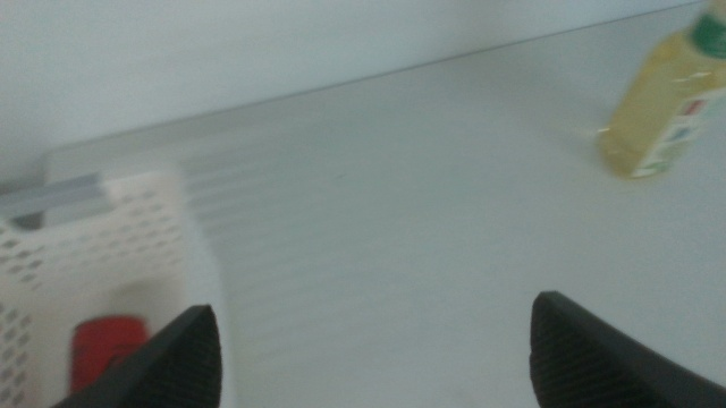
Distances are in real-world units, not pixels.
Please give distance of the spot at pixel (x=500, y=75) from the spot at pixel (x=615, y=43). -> Approx. 13.4 cm.
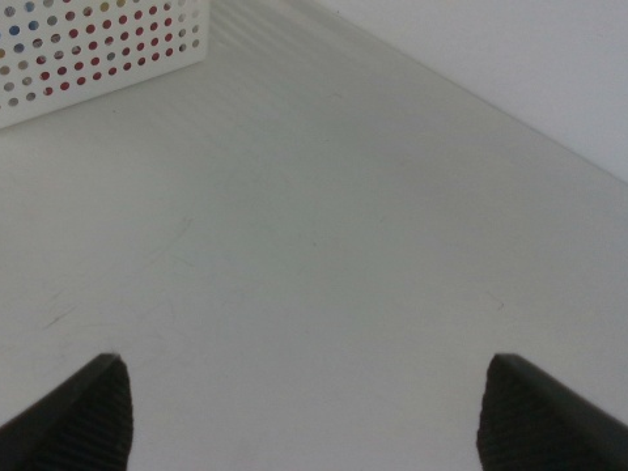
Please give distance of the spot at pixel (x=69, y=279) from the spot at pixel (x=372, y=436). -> Approx. 24.1 cm.
